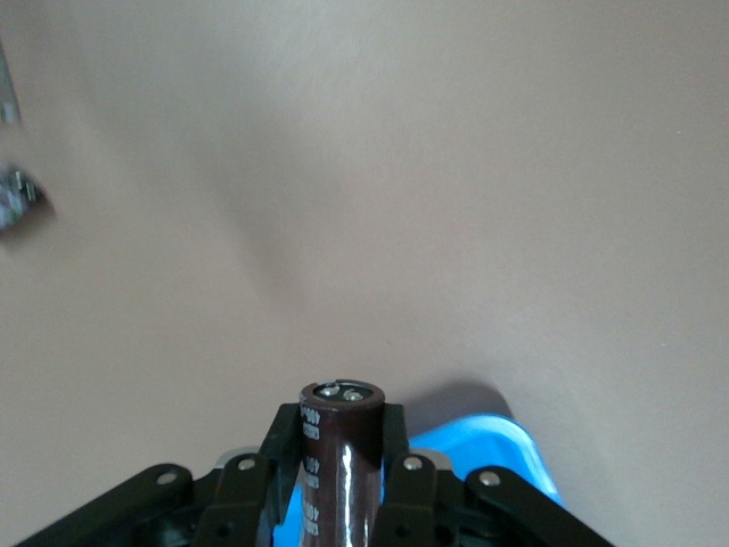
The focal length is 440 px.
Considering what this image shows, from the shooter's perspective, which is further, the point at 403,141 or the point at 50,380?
the point at 50,380

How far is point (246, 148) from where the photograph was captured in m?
0.30

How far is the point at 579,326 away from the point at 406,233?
0.14 metres

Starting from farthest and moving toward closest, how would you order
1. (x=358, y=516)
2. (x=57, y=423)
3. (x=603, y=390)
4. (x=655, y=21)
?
(x=57, y=423) → (x=603, y=390) → (x=655, y=21) → (x=358, y=516)

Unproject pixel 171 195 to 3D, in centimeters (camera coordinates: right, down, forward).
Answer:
(-13.7, -5.8, 30.7)

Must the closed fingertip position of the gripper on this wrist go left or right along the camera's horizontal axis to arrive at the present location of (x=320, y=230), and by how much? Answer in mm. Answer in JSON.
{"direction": "left", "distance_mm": 23}

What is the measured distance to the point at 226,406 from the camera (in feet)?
1.09

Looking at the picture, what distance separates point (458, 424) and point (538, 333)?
8.6cm

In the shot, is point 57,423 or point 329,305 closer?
point 329,305

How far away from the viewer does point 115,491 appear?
10.5cm

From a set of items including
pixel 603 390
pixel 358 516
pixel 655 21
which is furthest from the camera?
pixel 603 390

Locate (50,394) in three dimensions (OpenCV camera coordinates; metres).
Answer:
(-0.245, 0.090, 0.337)

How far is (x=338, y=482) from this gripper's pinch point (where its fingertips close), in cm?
2.5

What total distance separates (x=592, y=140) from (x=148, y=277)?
32.1 cm

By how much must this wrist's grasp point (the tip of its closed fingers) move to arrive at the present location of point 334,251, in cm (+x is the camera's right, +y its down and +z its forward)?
(-1.3, -8.1, 14.5)

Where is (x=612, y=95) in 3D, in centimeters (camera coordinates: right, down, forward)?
(15.8, -11.9, 28.4)

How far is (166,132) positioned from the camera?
30.0cm

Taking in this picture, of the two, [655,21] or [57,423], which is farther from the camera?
[57,423]

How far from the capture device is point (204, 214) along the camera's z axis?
12.13 inches

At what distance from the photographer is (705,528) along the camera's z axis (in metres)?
0.34

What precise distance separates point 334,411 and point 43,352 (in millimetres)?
303

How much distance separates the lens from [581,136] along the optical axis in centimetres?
28.9

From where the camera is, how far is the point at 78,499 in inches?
13.87

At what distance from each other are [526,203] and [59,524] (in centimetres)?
28.7

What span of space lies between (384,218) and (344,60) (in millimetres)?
106

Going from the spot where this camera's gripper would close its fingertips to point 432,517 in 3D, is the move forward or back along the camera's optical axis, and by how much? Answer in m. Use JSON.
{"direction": "back", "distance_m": 0.074}

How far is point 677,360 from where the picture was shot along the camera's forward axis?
0.31 metres
